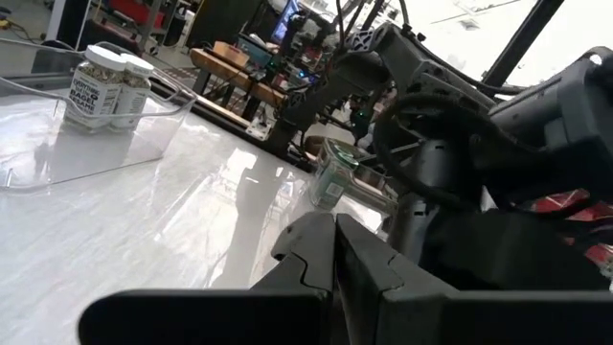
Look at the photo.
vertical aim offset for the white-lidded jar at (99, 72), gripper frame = up 4 centimetres
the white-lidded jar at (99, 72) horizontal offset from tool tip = left 29 centimetres
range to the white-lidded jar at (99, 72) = 40 centimetres
